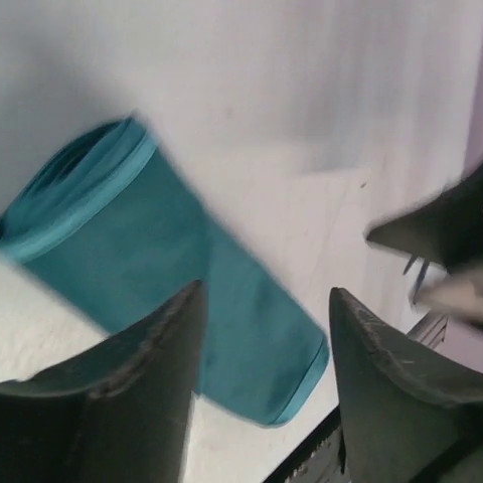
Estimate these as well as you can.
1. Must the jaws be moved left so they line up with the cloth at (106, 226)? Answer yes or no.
yes
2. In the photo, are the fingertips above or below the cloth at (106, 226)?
below
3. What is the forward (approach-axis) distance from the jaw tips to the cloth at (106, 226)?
4.5 cm
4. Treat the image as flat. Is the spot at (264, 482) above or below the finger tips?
below
